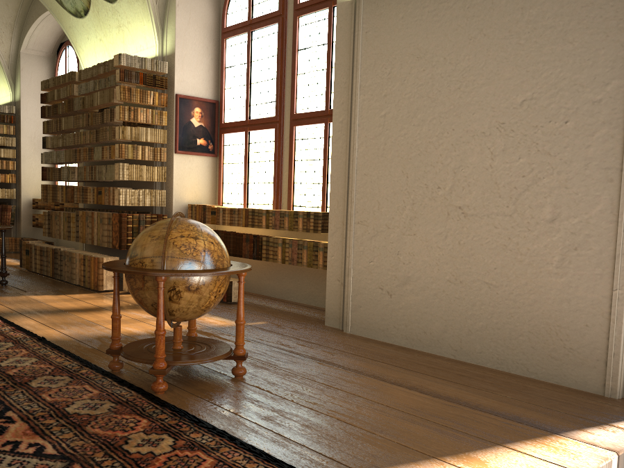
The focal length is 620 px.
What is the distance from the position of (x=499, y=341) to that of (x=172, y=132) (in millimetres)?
6827

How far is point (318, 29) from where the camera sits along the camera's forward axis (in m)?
9.19

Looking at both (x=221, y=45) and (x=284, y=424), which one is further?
(x=221, y=45)

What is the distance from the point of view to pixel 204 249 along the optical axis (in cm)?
505

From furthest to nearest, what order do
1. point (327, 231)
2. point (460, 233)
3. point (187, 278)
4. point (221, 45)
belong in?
point (221, 45) → point (327, 231) → point (460, 233) → point (187, 278)

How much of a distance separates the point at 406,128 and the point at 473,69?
95cm

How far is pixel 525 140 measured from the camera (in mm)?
5764

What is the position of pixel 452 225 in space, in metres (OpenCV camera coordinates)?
(1.44, -0.09, 6.35)

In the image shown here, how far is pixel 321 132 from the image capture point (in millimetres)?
9158

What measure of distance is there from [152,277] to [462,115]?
11.3ft

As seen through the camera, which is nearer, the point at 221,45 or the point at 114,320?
the point at 114,320

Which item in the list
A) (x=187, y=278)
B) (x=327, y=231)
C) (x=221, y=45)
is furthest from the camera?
(x=221, y=45)

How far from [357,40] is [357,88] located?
0.56 metres

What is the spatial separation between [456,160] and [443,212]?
21.8 inches

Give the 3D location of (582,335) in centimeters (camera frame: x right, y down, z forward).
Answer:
(235, 88, 538)

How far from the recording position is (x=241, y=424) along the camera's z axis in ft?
13.9

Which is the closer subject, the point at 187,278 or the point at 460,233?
the point at 187,278

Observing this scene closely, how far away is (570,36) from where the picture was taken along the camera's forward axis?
546 cm

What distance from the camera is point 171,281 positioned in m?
4.92

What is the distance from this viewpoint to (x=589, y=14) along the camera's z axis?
5.34 metres

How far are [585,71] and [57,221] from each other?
10023 mm

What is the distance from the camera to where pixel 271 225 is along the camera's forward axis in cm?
905

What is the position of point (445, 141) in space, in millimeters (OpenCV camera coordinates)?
(1372, -952, 6407)
